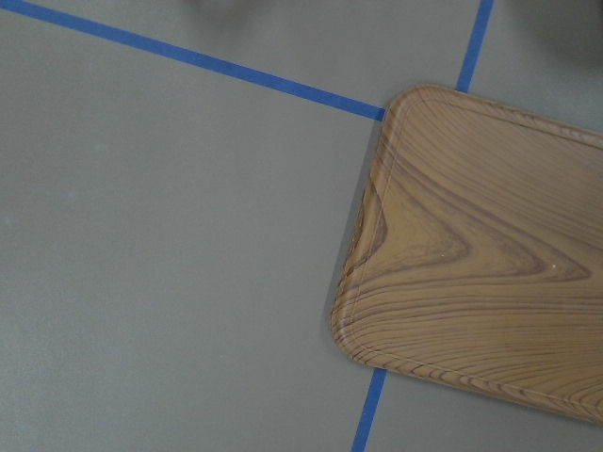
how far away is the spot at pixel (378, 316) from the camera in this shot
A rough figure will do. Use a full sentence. Looking through the camera, the spot at pixel (378, 316) is about 319 millimetres away.
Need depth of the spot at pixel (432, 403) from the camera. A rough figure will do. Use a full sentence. The estimated depth of the spot at pixel (432, 403) from the camera is 333 millimetres.
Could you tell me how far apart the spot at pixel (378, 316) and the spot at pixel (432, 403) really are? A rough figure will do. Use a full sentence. The spot at pixel (432, 403) lies at a distance from the spot at pixel (378, 316) of about 83 millimetres.
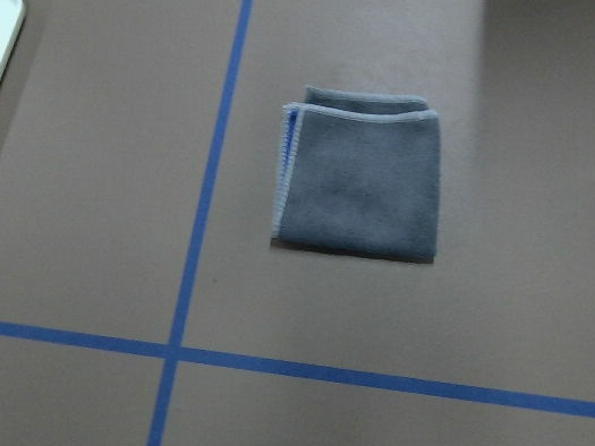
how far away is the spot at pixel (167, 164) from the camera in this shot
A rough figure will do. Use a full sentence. Looking through the camera, the spot at pixel (167, 164) is about 433 millimetres away.
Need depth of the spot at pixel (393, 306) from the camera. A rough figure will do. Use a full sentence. The estimated depth of the spot at pixel (393, 306) from the camera is 384 millimetres.
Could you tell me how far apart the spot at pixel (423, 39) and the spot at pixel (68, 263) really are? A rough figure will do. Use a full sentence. The spot at pixel (68, 263) lies at a distance from the spot at pixel (423, 39) of about 350 millimetres.
